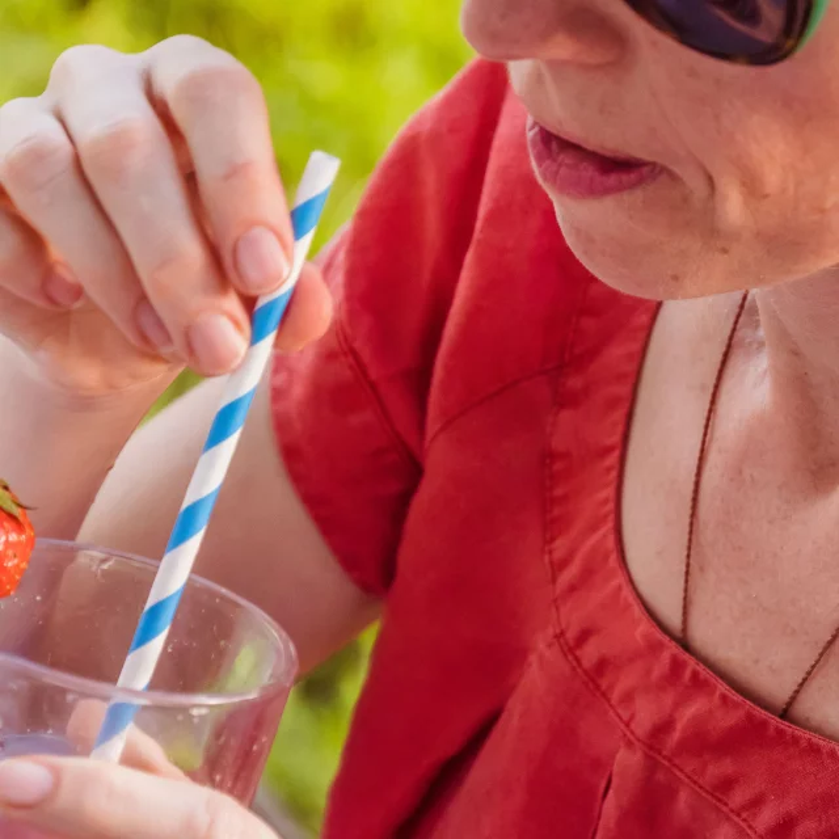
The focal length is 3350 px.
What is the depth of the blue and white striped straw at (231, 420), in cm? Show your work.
Opposite edges: (327, 155), (105, 758)
Physical size ≈ 15.2 cm
Size in the image = √((327 - 105)² + (758 - 155)²) = 643 px
Distance from the camera = focal length · physical size / size in the image = 3350 · 15.2 / 643 = 79.2 cm
